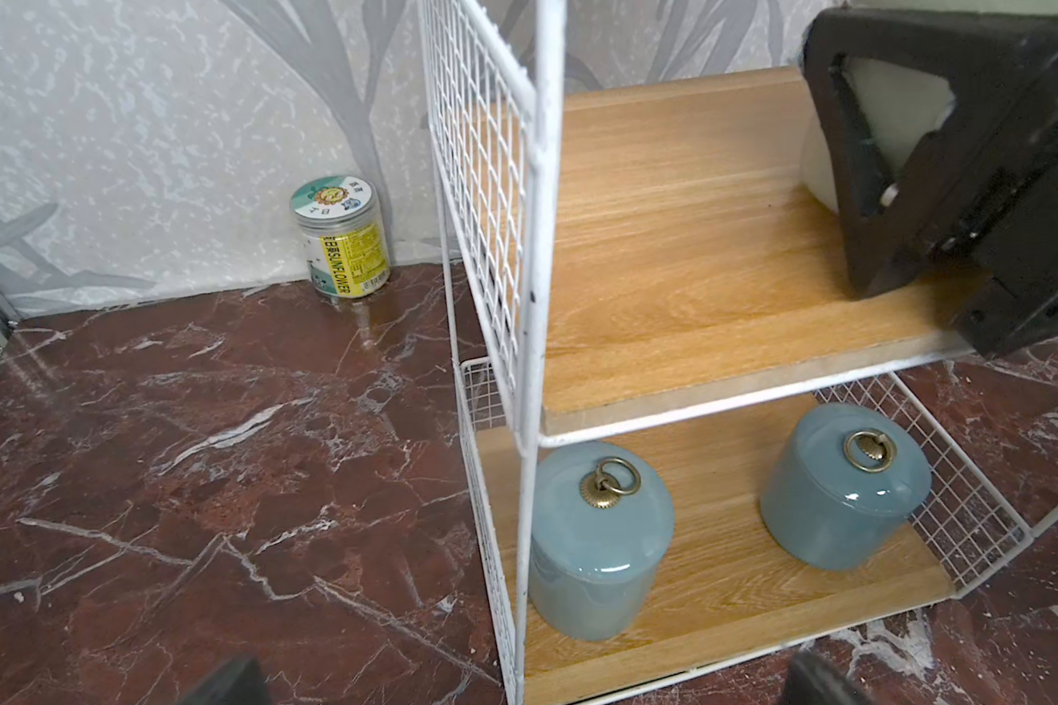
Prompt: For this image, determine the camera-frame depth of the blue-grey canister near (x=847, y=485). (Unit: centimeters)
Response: Approximately 30.7 cm

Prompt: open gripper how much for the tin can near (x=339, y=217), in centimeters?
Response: Approximately 7.4 cm

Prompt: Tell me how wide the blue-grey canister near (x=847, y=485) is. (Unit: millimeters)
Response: Approximately 99 mm

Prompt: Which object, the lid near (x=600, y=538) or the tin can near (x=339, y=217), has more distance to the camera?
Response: The tin can

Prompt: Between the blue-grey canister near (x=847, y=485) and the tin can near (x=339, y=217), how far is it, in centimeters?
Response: Approximately 44.6 cm

